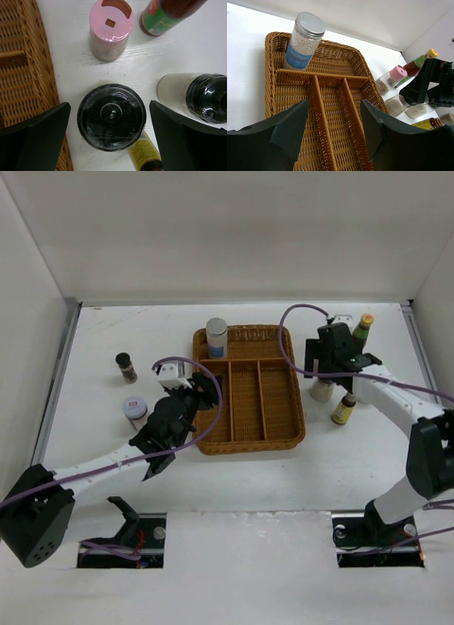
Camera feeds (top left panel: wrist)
Prompt: Width of the black-capped jar at pixel (111, 92) please.
Response: ~6.2 cm.

Prompt: Give me the depth of the green-labelled bottle at pixel (161, 16).
Response: ~18.0 cm.

Prompt: Tell me which of the yellow-labelled bottle at pixel (143, 153) and the black-capped jar at pixel (111, 92) sits nearer to the lens.
Response: The black-capped jar.

Prompt: How far is the pink-capped jar at pixel (111, 28) from where the picture was taken?
Response: ~14.2 cm.

